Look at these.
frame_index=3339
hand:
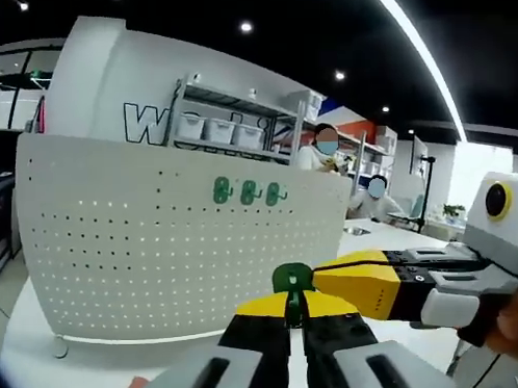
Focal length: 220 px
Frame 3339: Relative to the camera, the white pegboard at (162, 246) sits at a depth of 0.33 metres.
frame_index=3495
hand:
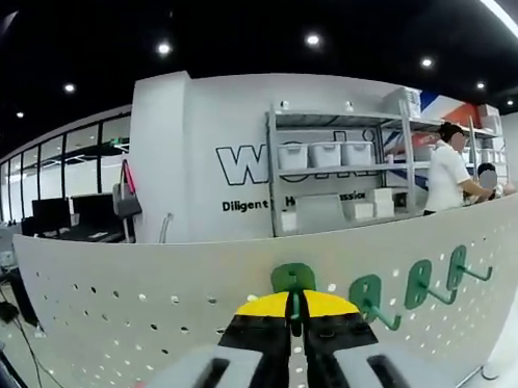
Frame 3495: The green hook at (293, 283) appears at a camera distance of 0.12 metres.
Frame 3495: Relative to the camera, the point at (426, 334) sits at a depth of 0.13 metres.
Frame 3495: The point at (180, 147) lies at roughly 2.24 metres from the camera.
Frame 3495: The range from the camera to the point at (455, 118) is 2.59 metres.
